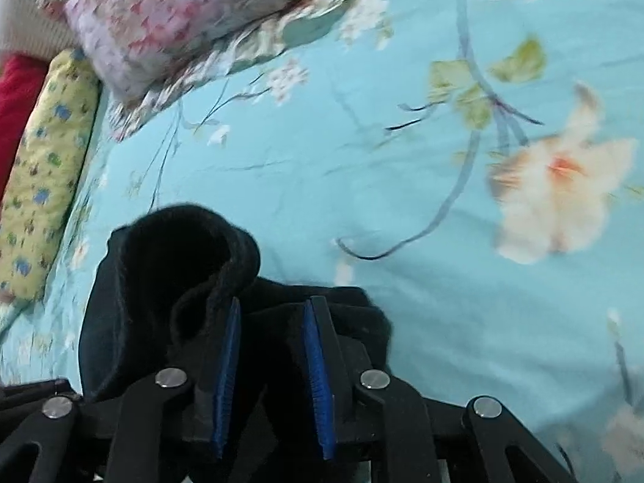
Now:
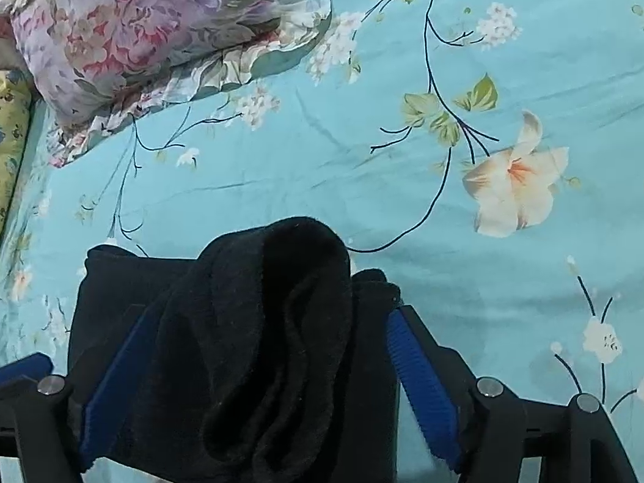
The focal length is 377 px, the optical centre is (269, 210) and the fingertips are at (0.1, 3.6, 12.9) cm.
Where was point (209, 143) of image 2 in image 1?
[240, 120]
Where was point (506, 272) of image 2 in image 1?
[523, 315]
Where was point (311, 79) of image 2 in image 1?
[341, 47]
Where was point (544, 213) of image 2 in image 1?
[591, 236]
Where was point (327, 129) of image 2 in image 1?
[350, 105]
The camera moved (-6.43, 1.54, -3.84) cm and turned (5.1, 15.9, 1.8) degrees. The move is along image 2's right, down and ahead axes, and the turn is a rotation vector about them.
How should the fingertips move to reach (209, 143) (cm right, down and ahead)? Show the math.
Same point in image 1: (240, 120)
Lens distortion: small
Without the rotation = (240, 120) rotated by (-5.1, -15.9, -1.8) degrees = (129, 153)
Shift in x = 129 - 209 = -80 px
Pixels from centre = 129 - 269 = -140 px
Depth = (focal length × move right - pixels from centre × move ahead) / shift = (377 × (-6.43) - (-140) × (-3.84)) / (-80) = (-2424.11 - 537.6) / (-80) = -2961.71 / (-80) = 37.0 cm
Right of the camera ≈ -6.0 cm
Down from the camera ≈ -6.7 cm
Offset = (right, down, depth) - fingertips = (-6.0, -6.7, 37.0) - (0.1, 3.6, 12.9) = (-6.1, -10.3, 24.1) cm
Would the fingertips close on that exact spot? no
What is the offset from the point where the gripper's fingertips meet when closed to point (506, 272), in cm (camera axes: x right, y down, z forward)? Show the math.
Same point in image 1: (523, 315)
Lens distortion: large, but it has little effect on this depth
Without the rotation = (523, 315) rotated by (-5.1, -15.9, -1.8) degrees = (399, 330)
Shift in x = 399 - 506 = -107 px
Pixels from centre = 399 - 269 = 130 px
Depth = (focal length × move right - pixels from centre × move ahead) / shift = (377 × (-6.43) - 130 × (-3.84)) / (-107) = (-2424.11 - (-499.2)) / (-107) = -1924.91 / (-107) = 18.0 cm
Right of the camera ≈ 13.4 cm
Down from the camera ≈ 3.5 cm
Offset = (right, down, depth) - fingertips = (13.4, 3.5, 18.0) - (0.1, 3.6, 12.9) = (13.3, -0.1, 5.1) cm
Would the fingertips close on that exact spot? no
